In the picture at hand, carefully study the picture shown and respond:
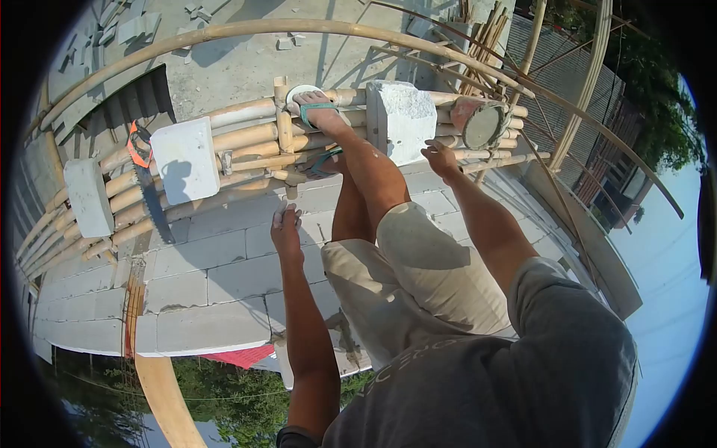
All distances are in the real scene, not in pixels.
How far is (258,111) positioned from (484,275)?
756mm

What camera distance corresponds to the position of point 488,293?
384 mm

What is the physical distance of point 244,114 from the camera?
0.580 meters

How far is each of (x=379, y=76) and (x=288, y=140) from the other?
193.5 cm

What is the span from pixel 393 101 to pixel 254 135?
0.457 meters

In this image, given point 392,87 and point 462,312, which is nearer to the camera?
point 462,312

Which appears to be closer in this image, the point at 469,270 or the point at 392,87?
the point at 469,270

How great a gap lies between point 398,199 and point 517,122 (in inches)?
45.10

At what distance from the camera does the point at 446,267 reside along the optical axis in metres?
0.400

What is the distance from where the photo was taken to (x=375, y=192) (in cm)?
49.5

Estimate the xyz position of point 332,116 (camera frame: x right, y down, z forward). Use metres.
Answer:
(-0.098, -0.346, 0.652)

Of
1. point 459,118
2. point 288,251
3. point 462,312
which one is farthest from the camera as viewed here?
point 459,118

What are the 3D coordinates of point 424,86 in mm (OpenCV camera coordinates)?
(682, -1601, 2196)

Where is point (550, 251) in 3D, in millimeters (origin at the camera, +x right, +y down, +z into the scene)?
(1226, 157, 1140)

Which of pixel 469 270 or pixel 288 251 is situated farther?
pixel 288 251

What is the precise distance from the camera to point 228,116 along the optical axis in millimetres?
559

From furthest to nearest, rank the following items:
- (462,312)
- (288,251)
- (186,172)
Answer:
(186,172)
(288,251)
(462,312)

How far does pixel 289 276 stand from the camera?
0.453 m

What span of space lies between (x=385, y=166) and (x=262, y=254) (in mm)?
757

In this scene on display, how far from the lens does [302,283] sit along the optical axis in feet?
1.483

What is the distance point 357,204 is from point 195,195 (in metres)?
0.525

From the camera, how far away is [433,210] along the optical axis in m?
1.260

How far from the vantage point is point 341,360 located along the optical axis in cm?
71.4
